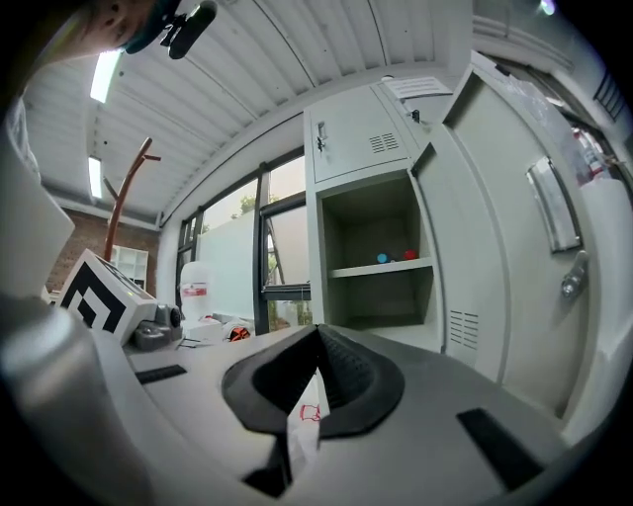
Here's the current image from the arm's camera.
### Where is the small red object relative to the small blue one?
It's just to the right of the blue one, on the same shelf.

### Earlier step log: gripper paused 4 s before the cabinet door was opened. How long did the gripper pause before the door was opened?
4 s

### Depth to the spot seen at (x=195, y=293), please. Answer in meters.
0.93m

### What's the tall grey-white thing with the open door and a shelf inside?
a metal locker cabinet

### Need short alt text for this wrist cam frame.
Fisheye view of an open metal cabinet

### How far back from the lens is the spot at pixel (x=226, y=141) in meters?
1.48m

